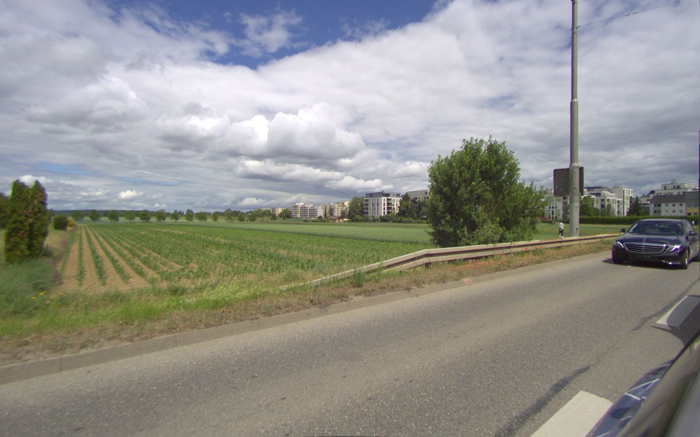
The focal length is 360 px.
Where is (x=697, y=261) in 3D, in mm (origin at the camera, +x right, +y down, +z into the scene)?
(11968, 1529, 12285)

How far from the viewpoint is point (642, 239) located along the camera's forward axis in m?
11.1

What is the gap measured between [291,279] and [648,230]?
43.0 ft

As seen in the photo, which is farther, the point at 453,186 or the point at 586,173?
the point at 586,173

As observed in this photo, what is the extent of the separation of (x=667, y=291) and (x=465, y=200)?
14.9 feet

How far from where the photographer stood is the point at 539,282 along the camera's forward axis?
26.6ft

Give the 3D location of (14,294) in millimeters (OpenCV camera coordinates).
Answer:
(-9049, 2108, 9895)

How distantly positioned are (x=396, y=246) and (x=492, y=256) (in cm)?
1950

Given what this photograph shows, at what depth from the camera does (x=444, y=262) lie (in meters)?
9.00

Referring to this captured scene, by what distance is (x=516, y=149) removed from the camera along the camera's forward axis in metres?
10.7

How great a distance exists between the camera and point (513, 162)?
1090 cm

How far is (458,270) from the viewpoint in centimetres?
827

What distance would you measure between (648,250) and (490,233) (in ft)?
17.2

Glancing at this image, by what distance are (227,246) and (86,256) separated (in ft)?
31.2

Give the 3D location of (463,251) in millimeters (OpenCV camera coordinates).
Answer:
(3099, 933, 9456)

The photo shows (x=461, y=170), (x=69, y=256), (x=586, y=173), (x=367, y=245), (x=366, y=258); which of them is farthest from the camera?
(x=367, y=245)

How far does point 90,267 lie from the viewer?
19.5m

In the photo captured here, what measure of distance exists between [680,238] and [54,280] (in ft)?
71.5

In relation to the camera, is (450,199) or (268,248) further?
(268,248)

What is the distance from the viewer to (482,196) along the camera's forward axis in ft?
35.2

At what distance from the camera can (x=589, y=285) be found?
7.77m

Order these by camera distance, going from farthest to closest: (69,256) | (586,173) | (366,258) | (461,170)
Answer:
(69,256), (366,258), (586,173), (461,170)
